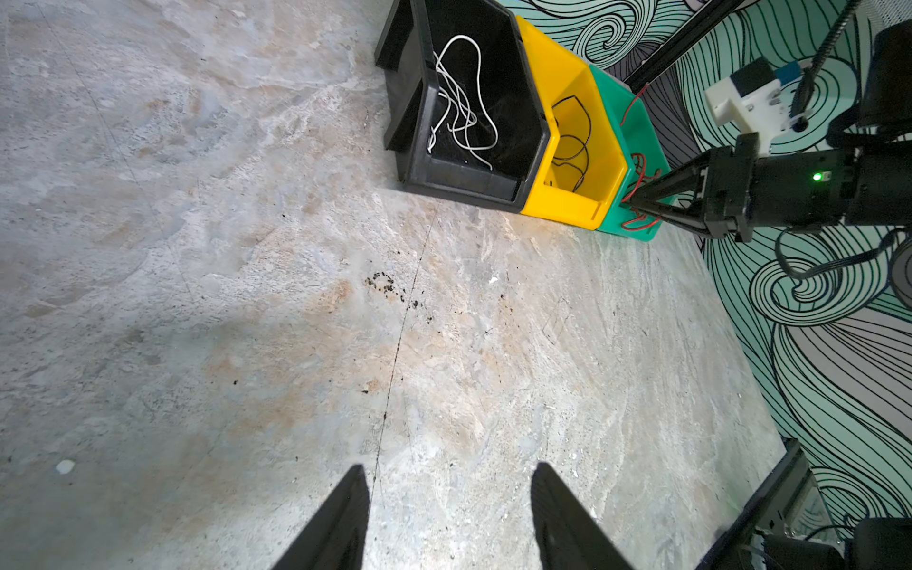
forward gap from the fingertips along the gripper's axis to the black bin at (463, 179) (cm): 21.0
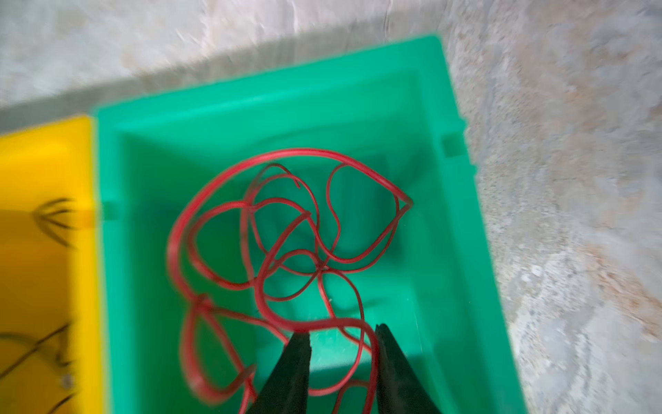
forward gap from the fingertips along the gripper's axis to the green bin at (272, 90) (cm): 2.3
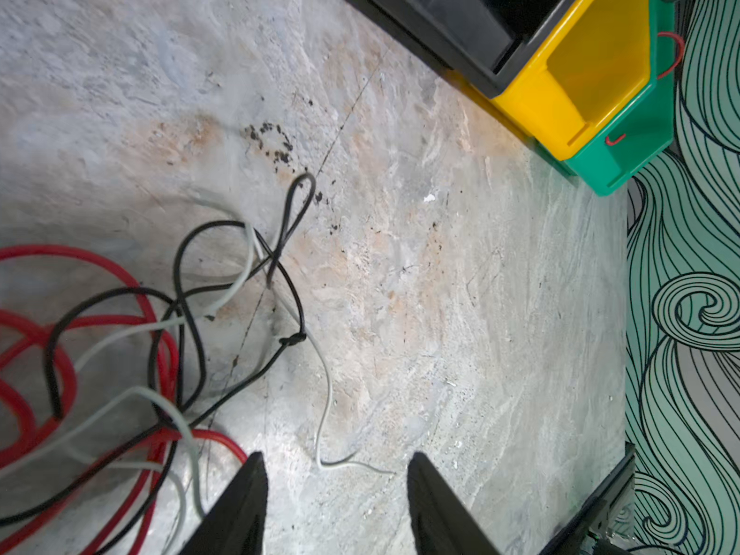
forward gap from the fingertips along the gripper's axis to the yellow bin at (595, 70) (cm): 22.8
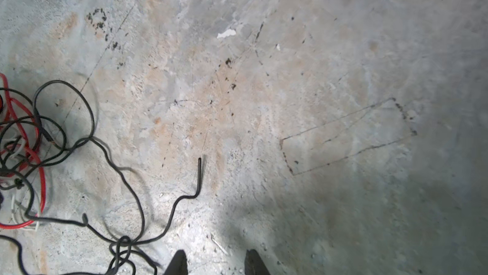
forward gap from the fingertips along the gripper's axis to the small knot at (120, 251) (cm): 3.4
